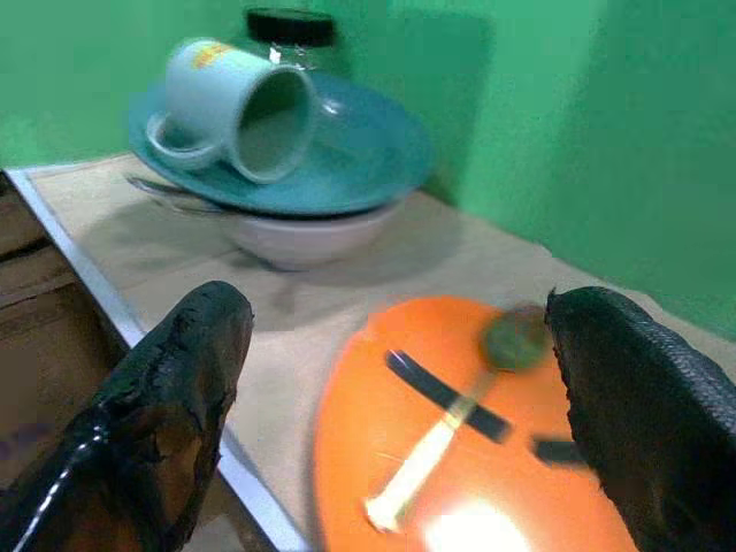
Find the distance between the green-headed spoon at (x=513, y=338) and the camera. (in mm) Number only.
274
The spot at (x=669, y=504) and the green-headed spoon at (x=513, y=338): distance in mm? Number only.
215
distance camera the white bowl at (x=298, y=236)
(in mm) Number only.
266
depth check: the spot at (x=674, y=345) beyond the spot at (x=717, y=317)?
No.
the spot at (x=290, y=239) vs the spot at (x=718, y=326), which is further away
spot at (x=718, y=326)
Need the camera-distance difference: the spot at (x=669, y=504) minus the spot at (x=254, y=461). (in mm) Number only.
-156
